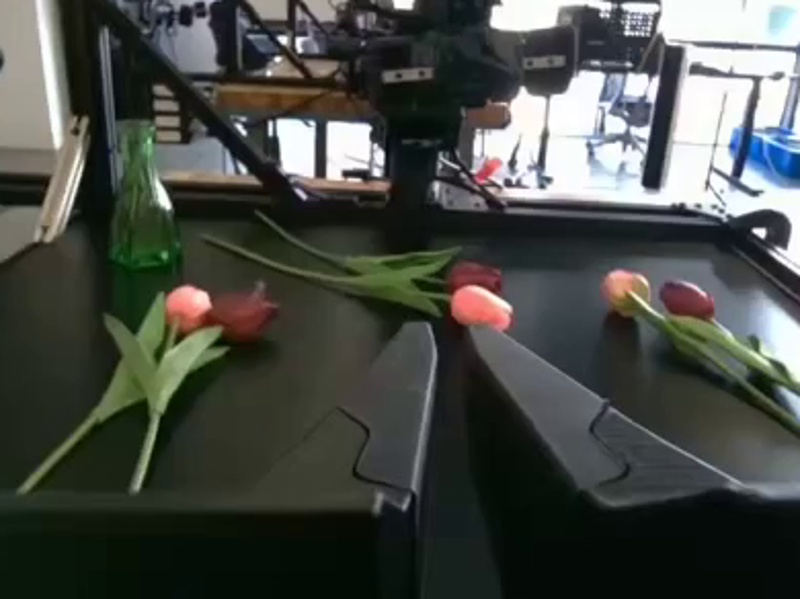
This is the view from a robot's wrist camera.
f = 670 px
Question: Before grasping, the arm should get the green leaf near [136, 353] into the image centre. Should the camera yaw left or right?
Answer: left

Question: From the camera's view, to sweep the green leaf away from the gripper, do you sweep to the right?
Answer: no

